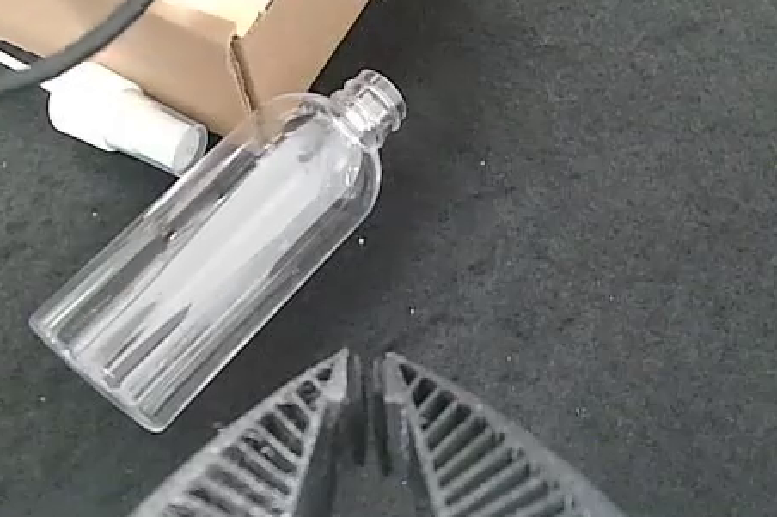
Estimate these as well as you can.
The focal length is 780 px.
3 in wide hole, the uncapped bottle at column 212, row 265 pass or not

yes

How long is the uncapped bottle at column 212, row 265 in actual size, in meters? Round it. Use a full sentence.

The span of the uncapped bottle at column 212, row 265 along its longest direction is 0.10 m.

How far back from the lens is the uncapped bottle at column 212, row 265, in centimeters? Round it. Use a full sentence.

Relative to the camera, the uncapped bottle at column 212, row 265 sits at a depth of 18 cm.

